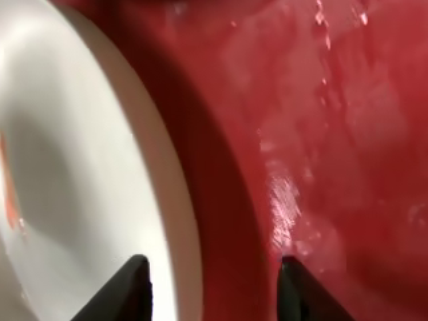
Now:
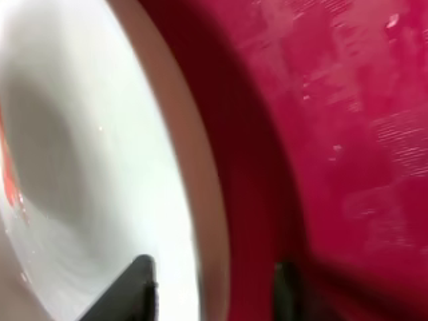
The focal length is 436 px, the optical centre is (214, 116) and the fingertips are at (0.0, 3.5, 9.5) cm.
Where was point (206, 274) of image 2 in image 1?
[181, 285]
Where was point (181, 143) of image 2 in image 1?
[157, 177]
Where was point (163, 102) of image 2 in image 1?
[141, 139]
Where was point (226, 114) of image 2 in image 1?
[198, 152]
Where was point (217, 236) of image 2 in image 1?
[191, 255]
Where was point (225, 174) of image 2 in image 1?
[198, 207]
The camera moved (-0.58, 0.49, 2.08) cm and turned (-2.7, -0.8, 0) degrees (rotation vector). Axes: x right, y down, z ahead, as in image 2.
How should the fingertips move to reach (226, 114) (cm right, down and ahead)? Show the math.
In image 1: (198, 152)
Lens distortion: small
Without the rotation = (198, 152) rotated by (2.7, 0.8, 0) degrees = (204, 131)
Disparity in x = 204 − 226 = -22 px
Pixels from centre = 204 − 214 = -10 px
Depth = (focal length × move right − pixels from centre × move ahead) / disparity = (436 × (-0.58) − (-10) × 2.08) / (-22) = (-252.88 − (-20.8)) / (-22) = -232.08 / (-22) = 10.5 cm
Right of the camera = (x − centre x) × depth / focal length = (226 − 214) × 10.5 / 436 = 0.3 cm
Down from the camera = (y − centre y) × depth / focal length = (114 − 116) × 10.5 / 436 = 0.0 cm
From the fingertips = (right, down, depth) − fingertips = (0.3, 0.0, 10.5) − (0.0, 3.5, 9.5) = (0.3, -3.5, 1.0) cm
Would the fingertips close on that exact spot? no
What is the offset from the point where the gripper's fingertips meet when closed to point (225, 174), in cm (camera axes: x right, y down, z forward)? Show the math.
In image 1: (198, 207)
Lens distortion: small
Without the rotation = (198, 207) rotated by (2.7, 0.8, 0) degrees = (204, 186)
Disparity in x = 204 − 225 = -21 px
Pixels from centre = 204 − 214 = -10 px
Depth = (focal length × move right − pixels from centre × move ahead) / disparity = (436 × (-0.58) − (-10) × 2.08) / (-21) = (-252.88 − (-20.8)) / (-21) = -232.08 / (-21) = 11.1 cm
Right of the camera = (x − centre x) × depth / focal length = (225 − 214) × 11.1 / 436 = 0.3 cm
Down from the camera = (y − centre y) × depth / focal length = (174 − 116) × 11.1 / 436 = 1.5 cm
From the fingertips = (right, down, depth) − fingertips = (0.3, 1.5, 11.1) − (0.0, 3.5, 9.5) = (0.3, -2.0, 1.6) cm
Would the fingertips close on that exact spot? no
